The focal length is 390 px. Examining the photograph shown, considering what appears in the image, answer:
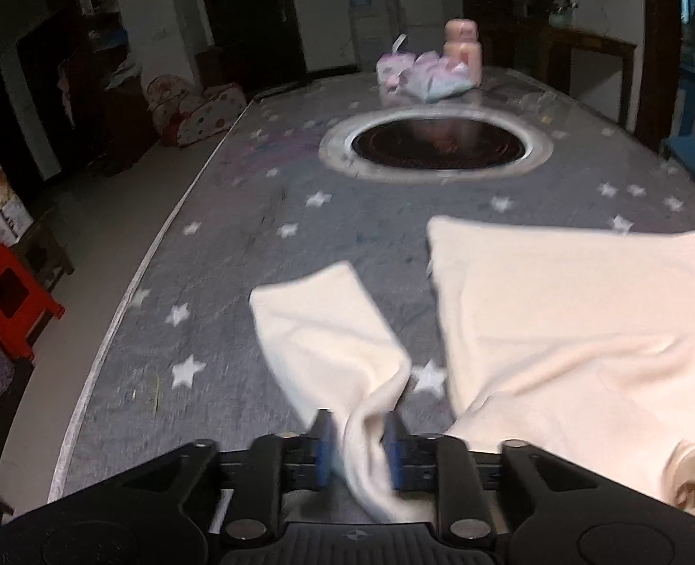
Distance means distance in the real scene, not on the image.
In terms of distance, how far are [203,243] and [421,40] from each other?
14.661ft

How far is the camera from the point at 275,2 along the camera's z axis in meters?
3.663

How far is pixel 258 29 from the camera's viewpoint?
150.51 inches

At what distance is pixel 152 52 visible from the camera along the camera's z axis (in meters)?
3.103

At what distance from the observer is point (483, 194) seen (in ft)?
1.161

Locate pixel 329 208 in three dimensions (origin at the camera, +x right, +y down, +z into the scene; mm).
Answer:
(-17, -73, 370)

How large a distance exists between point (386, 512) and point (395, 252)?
0.665ft

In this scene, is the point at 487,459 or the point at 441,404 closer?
the point at 487,459

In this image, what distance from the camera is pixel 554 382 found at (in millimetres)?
167

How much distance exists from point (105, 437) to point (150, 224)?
2.116 m

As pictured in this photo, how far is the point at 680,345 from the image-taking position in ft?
0.539

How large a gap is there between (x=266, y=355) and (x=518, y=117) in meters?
0.554

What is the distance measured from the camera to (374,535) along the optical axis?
0.056 metres

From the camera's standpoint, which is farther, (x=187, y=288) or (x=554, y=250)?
(x=187, y=288)

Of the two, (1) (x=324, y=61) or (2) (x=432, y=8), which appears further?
(1) (x=324, y=61)

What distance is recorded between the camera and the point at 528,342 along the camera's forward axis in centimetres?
20.0

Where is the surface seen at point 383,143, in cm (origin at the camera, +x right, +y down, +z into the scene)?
(4.8, -19.1, 50.0)

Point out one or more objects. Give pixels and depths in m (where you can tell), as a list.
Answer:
- red stool [8,299]
- pink jar [462,48]: 0.657 m
- cream garment [589,324]: 0.207 m
